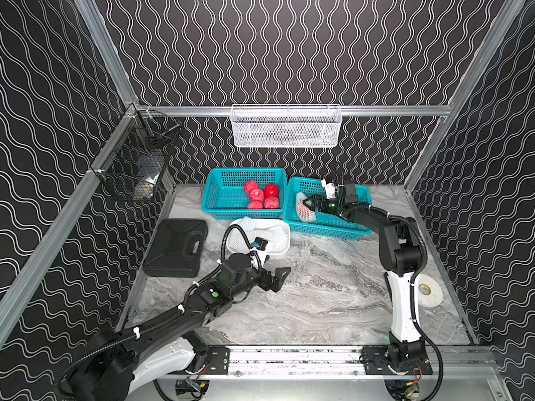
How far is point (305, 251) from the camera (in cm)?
100.7
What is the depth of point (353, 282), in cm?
92.2
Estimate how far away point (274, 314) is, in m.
0.850
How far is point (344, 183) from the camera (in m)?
0.872
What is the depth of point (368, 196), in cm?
106.1
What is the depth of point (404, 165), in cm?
117.2
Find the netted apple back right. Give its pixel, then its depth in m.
(249, 185), 1.137 m
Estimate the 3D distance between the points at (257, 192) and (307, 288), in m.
0.459
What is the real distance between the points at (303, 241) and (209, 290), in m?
0.507
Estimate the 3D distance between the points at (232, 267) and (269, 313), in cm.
34.1
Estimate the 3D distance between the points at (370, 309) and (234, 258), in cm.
53.8
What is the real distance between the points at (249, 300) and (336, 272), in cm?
34.1
